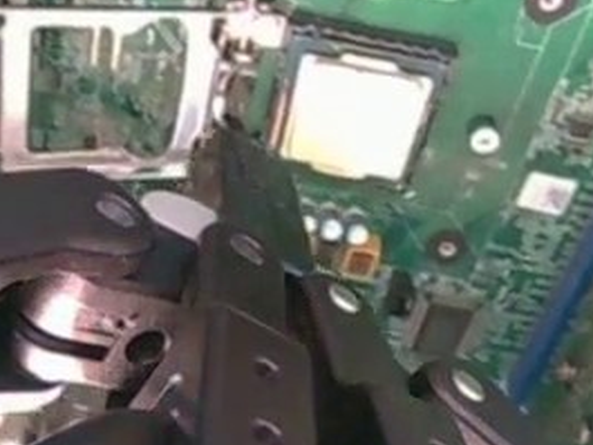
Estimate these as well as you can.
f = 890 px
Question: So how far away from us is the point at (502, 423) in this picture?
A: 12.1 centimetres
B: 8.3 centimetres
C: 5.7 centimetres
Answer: A

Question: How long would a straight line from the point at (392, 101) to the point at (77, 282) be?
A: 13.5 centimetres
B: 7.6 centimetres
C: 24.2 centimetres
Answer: A

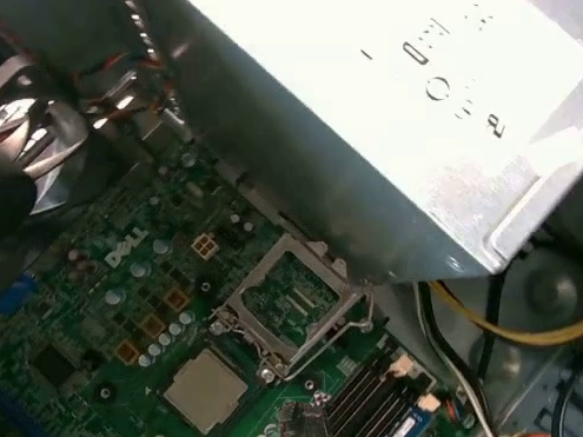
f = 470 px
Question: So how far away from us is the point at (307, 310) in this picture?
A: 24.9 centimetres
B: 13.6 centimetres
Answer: A

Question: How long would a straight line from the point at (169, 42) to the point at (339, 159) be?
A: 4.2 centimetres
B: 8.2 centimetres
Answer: B

